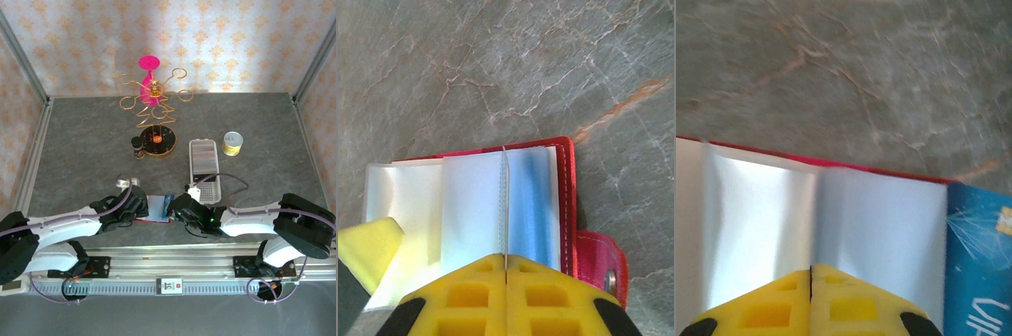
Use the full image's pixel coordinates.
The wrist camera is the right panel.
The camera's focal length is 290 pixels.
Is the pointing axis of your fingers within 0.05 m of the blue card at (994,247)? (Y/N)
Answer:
N
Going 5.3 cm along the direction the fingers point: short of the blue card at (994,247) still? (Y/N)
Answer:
N
